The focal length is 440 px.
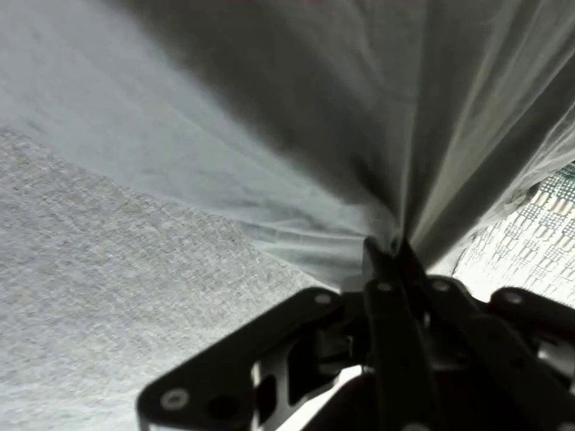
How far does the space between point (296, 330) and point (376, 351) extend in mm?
22

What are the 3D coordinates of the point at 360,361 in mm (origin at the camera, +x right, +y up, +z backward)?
(21, -42, -124)

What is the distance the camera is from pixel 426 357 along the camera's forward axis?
88 millimetres

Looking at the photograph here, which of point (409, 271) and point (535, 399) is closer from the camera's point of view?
point (535, 399)

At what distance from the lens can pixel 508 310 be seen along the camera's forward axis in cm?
11.2

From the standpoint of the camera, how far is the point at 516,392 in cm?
7.5

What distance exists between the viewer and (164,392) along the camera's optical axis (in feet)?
0.284

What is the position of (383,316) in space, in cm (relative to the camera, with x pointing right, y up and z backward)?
(2.3, -2.4, -10.3)

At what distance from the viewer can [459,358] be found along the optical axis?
97 mm

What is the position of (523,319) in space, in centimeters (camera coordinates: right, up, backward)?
(6.0, -2.7, -10.9)

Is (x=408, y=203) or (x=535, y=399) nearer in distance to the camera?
(x=535, y=399)

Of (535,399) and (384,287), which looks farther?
(384,287)

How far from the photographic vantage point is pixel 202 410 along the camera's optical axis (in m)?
0.084

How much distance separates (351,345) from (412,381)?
4.4 cm

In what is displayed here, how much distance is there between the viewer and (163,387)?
0.088 meters

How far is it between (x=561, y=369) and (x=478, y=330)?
31 mm

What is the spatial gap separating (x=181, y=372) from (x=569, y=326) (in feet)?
0.298

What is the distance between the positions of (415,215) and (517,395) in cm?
9.5

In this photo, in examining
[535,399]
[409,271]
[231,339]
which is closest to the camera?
[535,399]

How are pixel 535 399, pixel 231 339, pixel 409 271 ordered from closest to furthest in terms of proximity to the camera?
1. pixel 535 399
2. pixel 231 339
3. pixel 409 271

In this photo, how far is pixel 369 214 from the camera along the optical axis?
163mm

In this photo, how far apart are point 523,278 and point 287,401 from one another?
3.044 feet

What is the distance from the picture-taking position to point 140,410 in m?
0.082
